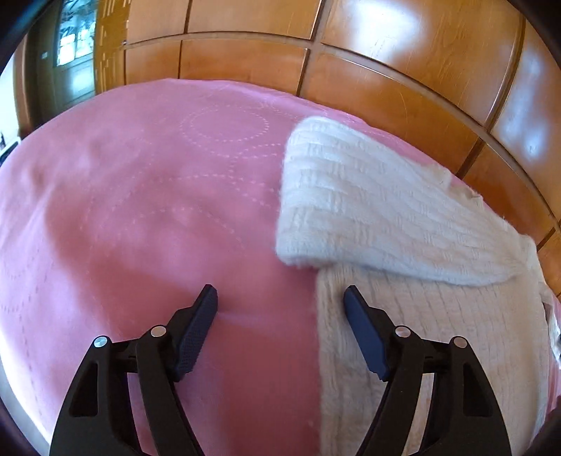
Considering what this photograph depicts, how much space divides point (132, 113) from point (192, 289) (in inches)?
13.58

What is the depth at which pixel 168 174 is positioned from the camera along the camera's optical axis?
0.183 metres

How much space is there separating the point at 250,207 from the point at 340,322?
11.0 centimetres

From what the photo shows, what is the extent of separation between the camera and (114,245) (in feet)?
0.411

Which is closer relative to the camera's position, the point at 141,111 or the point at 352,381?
the point at 352,381

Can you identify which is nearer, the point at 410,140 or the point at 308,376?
the point at 308,376

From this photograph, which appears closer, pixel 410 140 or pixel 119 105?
pixel 119 105

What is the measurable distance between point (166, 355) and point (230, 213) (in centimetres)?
11.9

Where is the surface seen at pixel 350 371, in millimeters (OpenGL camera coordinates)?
(41, -79, -105)

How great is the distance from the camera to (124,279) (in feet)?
0.370

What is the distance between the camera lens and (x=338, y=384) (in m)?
0.099

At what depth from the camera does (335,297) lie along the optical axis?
132mm

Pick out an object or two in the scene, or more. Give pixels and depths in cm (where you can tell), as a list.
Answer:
- glossy wooden panelled headboard (386,53)
- pink bedspread (140,210): 15.0 cm
- window (70,46)
- cream knitted sweater (438,337)

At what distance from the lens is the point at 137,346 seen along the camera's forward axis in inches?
2.39

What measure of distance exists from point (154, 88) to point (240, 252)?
1.561 feet

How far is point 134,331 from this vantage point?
0.095m

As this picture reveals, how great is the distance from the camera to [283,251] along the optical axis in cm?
14.0

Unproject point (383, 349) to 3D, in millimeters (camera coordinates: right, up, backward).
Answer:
(40, -44, -70)
